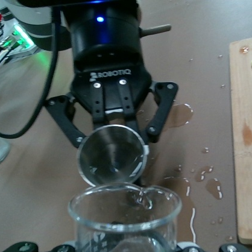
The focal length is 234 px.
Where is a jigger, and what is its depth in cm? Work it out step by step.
Location: (113, 160)
Edges: (77, 157), (147, 151)
Apparent size = sqrt((147 - 77)**2 + (157 - 151)**2) = 70 px
True size ~ 5.6 cm
Depth = focal length * true size / apparent size = 234 * 5.6 / 70 = 18.7 cm
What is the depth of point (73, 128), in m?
0.213
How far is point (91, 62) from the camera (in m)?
0.229
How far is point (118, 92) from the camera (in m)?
0.224
